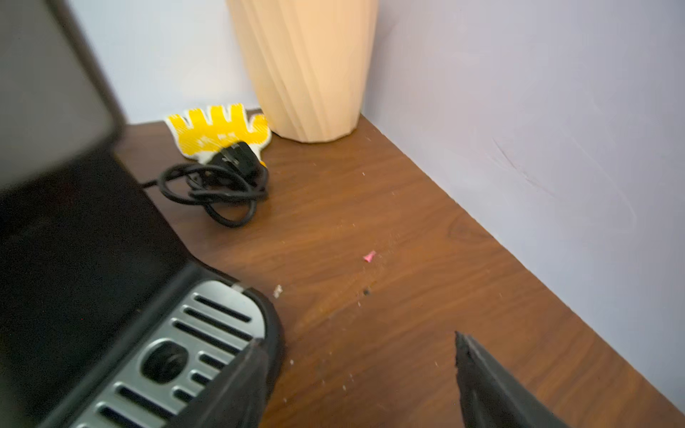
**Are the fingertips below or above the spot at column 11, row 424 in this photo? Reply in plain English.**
The fingertips appear above the spot at column 11, row 424 in the photo.

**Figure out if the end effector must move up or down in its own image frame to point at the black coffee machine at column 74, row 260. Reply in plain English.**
Direction: up.

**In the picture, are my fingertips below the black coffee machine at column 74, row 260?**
Yes.

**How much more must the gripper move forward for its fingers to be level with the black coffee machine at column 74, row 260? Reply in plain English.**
Roughly 3.0 centimetres.

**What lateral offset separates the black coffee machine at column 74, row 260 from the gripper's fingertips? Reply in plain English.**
It comes to 13.4 centimetres to the left.

